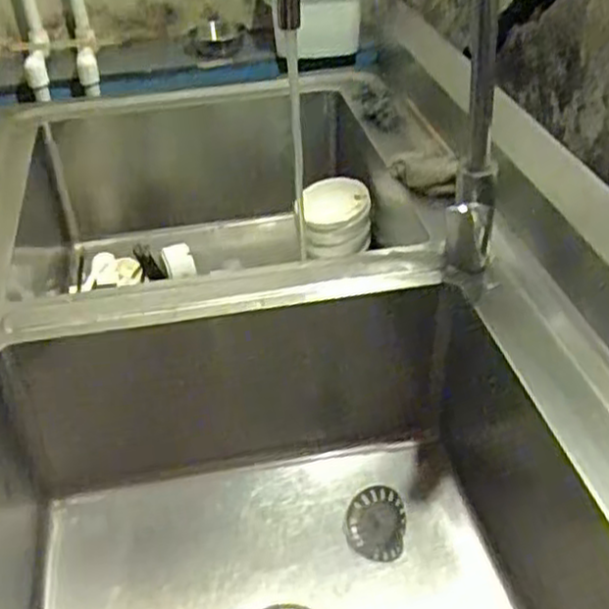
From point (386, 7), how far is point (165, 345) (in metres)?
0.857

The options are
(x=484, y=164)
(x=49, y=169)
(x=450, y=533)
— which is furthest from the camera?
(x=49, y=169)

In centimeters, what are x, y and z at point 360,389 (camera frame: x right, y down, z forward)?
(6.8, 10.3, 93.5)

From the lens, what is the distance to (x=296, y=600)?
0.825 meters

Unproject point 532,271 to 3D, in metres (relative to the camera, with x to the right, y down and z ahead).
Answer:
(0.252, -0.037, 0.854)

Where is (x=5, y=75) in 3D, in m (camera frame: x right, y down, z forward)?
(-0.620, -0.476, 1.567)

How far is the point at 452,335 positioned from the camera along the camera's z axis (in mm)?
891

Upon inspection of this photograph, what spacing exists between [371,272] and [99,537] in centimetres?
44.9

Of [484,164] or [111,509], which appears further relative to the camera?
[111,509]

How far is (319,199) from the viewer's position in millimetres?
1193

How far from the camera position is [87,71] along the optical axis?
1.340 metres

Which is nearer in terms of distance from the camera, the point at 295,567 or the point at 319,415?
the point at 295,567

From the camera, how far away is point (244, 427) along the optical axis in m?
0.951

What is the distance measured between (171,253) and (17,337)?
1.583ft

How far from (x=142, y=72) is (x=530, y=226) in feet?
2.802

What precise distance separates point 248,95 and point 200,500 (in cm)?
70.0

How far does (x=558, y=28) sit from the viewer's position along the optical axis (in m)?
0.899

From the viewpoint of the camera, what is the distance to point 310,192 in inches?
47.40

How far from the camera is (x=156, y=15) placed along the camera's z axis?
4.469ft

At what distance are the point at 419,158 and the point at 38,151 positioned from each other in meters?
0.728

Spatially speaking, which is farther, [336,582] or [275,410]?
[275,410]

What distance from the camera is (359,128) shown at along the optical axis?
3.962 ft

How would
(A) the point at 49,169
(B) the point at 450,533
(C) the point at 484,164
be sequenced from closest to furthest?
(C) the point at 484,164 → (B) the point at 450,533 → (A) the point at 49,169
